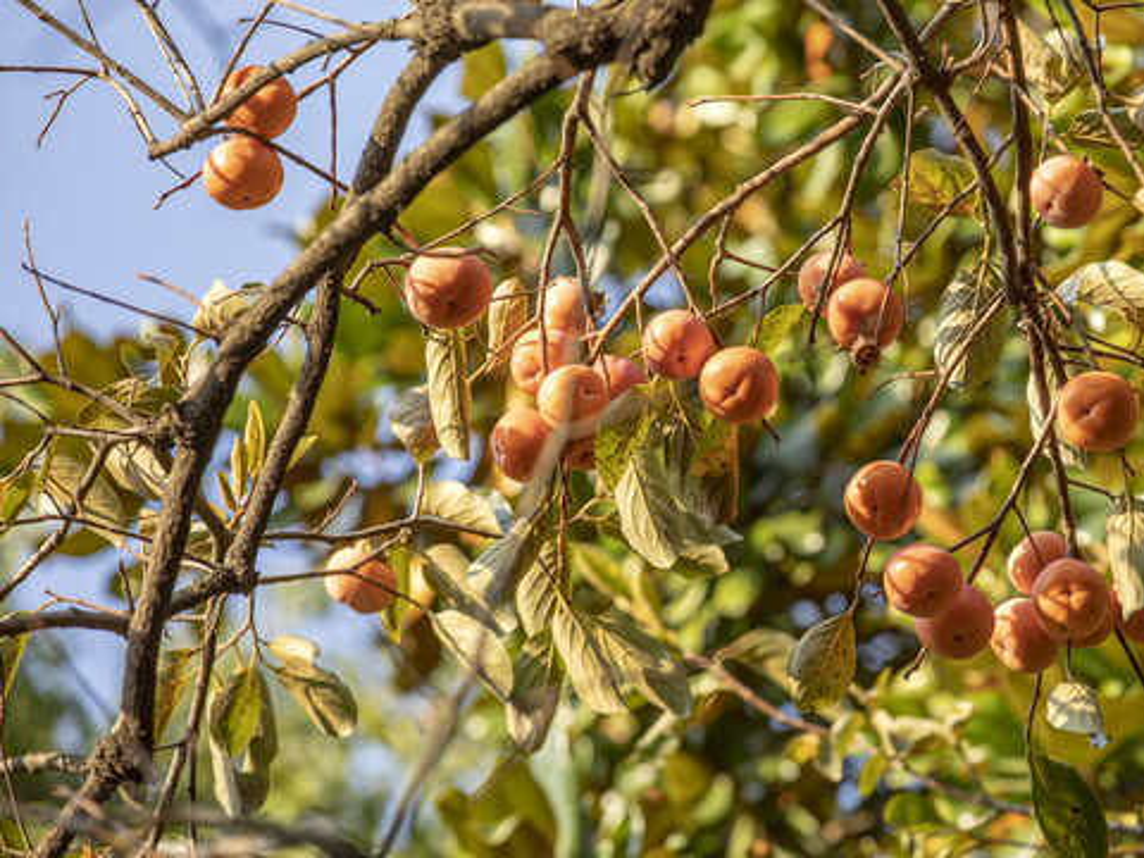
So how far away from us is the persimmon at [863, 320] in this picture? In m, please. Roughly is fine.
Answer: roughly 1.47 m
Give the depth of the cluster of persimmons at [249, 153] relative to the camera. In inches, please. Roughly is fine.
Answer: roughly 60 in
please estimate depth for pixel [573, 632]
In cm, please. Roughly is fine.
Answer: roughly 155 cm
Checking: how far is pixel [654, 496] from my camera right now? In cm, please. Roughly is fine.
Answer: roughly 147 cm
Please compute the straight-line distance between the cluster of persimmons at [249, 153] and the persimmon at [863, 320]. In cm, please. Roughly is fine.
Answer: roughly 48 cm
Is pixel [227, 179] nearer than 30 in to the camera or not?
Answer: no
